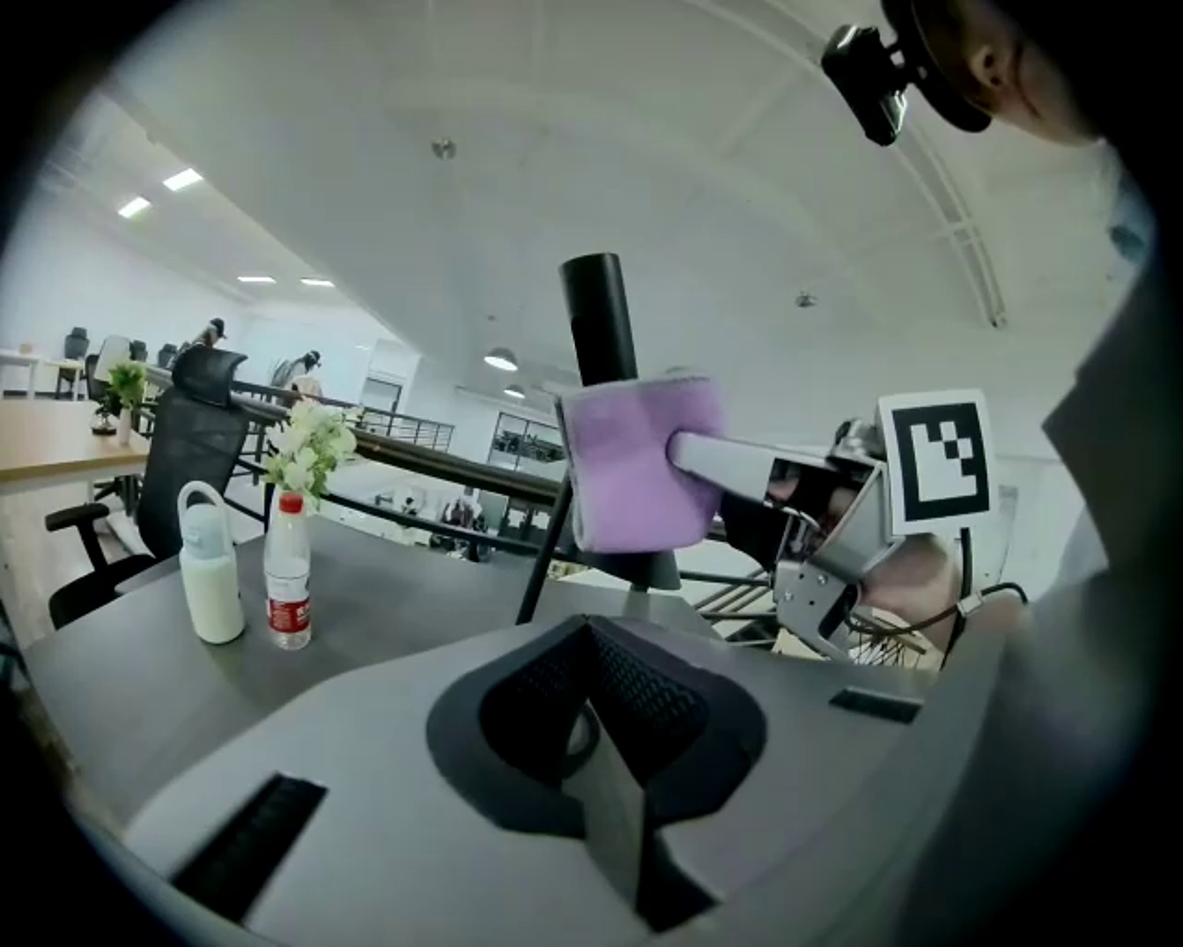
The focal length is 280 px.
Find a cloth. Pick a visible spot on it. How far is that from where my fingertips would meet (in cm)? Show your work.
Where the fingertips would meet: at (610, 601), depth ≈ 11.0 cm
Cloth: at (634, 502), depth ≈ 19.5 cm
Ahead = object depth − fingertip depth = 19.5 − 11.0 = 8.5 cm
Right of the fingertips ≈ 2.3 cm
Down from the fingertips ≈ -3.3 cm
Distance = √(ahead² + right² + down²) = √(8.5² + 2.3² + (-3.3)²) = 9.4 cm
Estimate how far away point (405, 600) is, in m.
0.47
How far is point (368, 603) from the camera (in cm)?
41.3
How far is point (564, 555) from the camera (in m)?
0.92
